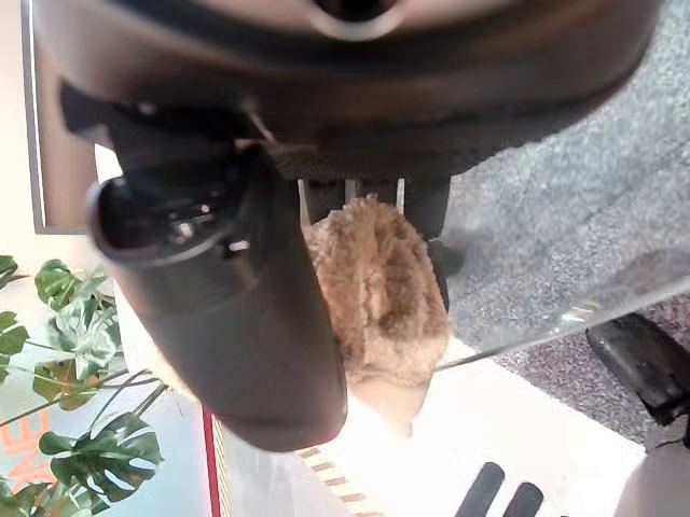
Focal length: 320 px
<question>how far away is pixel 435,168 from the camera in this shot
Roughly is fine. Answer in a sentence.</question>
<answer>The range from the camera to pixel 435,168 is 3 in.</answer>
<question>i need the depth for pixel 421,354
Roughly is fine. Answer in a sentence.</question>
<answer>Pixel 421,354 is at a depth of 4 in.</answer>
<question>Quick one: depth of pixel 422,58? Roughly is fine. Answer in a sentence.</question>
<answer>Pixel 422,58 sits 2 in from the camera.</answer>
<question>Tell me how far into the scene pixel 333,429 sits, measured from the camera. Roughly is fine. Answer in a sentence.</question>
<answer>From the lens, pixel 333,429 is about 4 in away.</answer>
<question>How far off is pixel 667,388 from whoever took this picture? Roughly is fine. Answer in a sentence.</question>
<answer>In camera coordinates, pixel 667,388 has a depth of 15 in.</answer>
